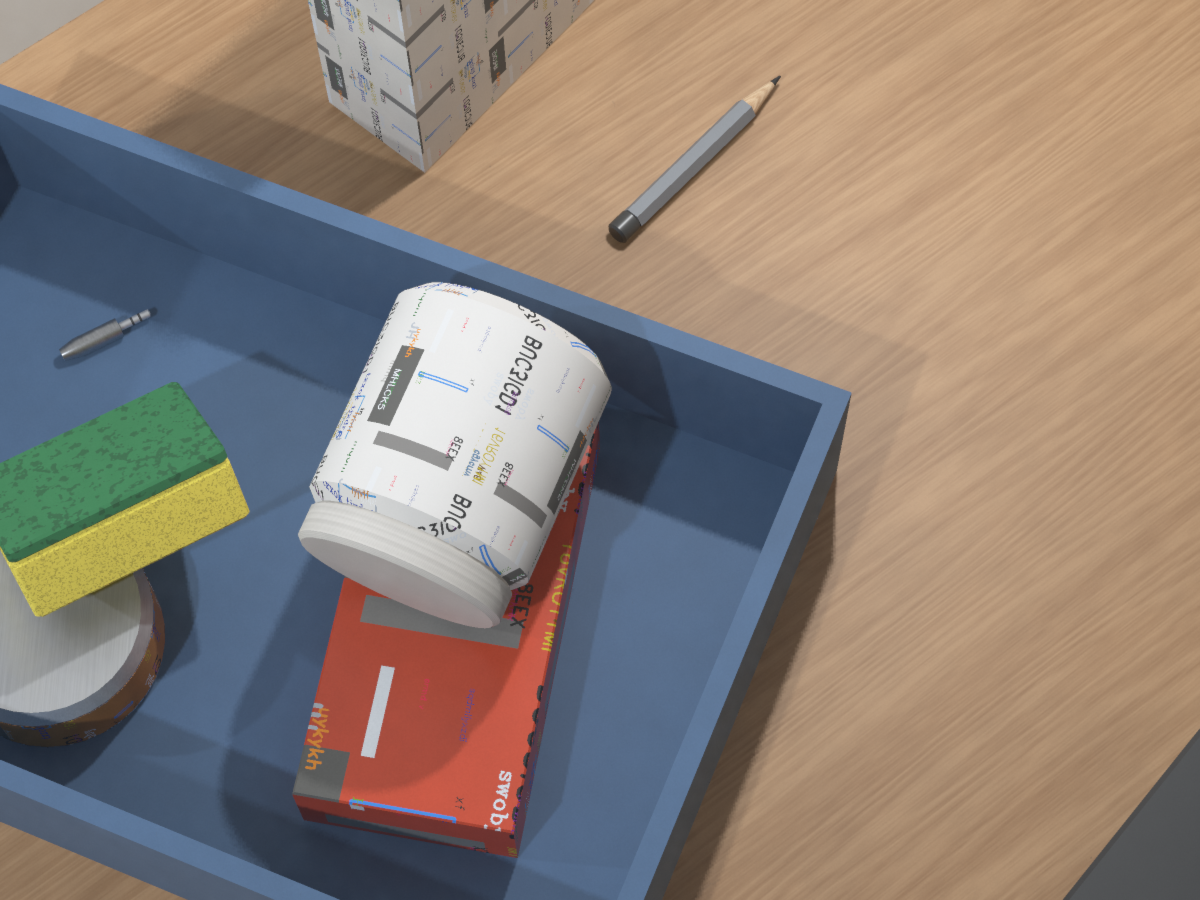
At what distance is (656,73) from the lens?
1.098 meters

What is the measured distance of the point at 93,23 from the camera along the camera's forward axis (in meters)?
1.111

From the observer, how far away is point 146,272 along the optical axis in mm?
1057

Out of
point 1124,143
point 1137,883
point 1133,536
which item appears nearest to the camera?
point 1137,883

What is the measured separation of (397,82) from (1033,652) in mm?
344

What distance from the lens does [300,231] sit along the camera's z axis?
3.283ft

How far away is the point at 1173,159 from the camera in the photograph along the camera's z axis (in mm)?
1077

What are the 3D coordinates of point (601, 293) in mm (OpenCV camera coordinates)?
(1, -66, 1054)

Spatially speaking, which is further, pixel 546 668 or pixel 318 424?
pixel 318 424

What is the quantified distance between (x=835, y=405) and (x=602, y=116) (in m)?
0.209

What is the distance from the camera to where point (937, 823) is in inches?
37.82

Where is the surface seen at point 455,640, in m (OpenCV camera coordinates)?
(-0.055, 0.072, 0.950)

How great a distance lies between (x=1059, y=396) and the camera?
3.388 feet

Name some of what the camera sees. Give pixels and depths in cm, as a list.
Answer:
- plug [99,336]: 103.6 cm
- sponge [113,498]: 91.8 cm

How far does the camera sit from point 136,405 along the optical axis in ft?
3.157

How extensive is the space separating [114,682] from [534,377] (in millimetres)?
204

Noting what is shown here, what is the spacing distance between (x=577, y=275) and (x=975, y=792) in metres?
0.273

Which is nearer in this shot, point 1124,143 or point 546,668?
point 546,668
